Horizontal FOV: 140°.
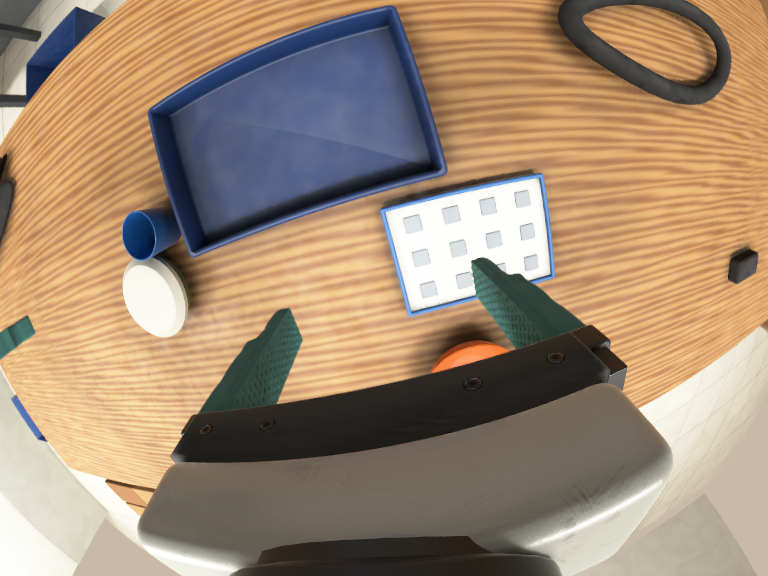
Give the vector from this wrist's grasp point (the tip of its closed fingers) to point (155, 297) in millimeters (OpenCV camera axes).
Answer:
(-329, 5, 184)

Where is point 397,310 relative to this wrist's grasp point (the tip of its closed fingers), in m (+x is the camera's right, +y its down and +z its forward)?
(0.020, 0.023, 0.254)

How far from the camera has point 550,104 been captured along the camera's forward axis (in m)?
0.34

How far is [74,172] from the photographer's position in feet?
1.12

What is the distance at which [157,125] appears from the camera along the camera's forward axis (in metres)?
0.30

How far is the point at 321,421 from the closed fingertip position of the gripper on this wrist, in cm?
12.2

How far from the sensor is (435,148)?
0.32m

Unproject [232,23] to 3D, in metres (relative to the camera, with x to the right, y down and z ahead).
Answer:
(-0.209, -0.365, 0.288)

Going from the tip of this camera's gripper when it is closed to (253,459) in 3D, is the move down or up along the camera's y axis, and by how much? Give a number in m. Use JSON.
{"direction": "down", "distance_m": 0.031}

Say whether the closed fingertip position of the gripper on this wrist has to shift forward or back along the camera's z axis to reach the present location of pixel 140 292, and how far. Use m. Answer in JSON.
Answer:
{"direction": "forward", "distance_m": 0.181}

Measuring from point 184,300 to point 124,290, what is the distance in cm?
11.7

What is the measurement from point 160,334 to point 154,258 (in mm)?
120

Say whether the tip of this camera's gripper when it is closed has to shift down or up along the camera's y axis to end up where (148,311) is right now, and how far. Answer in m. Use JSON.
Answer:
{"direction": "down", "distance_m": 0.027}

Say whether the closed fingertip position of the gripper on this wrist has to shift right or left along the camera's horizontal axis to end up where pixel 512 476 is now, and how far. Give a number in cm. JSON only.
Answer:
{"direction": "right", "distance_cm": 2.1}

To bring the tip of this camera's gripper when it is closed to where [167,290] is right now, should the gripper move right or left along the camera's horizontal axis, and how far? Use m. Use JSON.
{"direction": "left", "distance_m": 0.302}

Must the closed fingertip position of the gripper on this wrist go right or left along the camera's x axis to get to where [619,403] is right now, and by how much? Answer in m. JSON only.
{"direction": "right", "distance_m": 0.045}

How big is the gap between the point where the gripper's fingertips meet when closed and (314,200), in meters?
0.24

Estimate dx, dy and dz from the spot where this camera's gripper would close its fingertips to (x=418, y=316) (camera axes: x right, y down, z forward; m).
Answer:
(0.050, 0.032, 0.257)

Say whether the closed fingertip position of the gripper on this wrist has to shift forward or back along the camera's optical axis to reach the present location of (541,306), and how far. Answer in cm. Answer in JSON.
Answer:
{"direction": "back", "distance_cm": 7.9}

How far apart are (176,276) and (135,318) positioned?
11.7 centimetres
